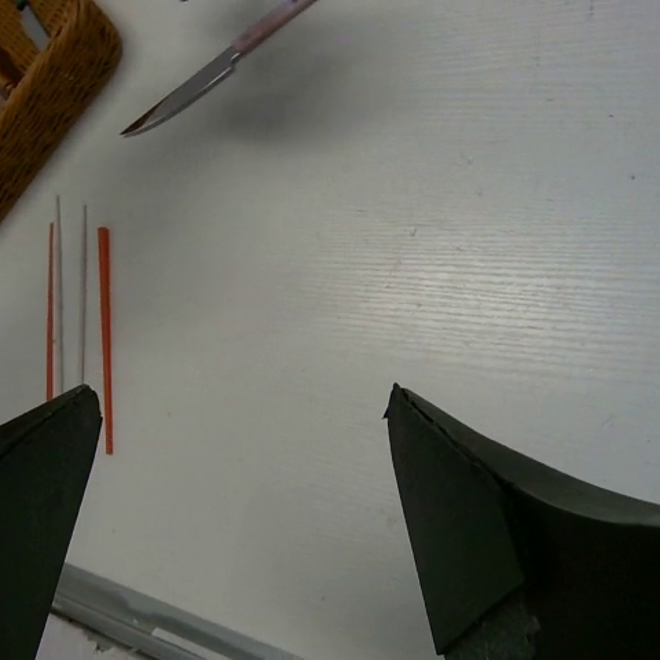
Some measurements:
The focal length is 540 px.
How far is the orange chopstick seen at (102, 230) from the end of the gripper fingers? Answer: 35.2 cm
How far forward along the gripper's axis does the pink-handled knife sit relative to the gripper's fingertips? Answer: 36.0 cm
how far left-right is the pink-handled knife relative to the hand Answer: 3.7 cm left
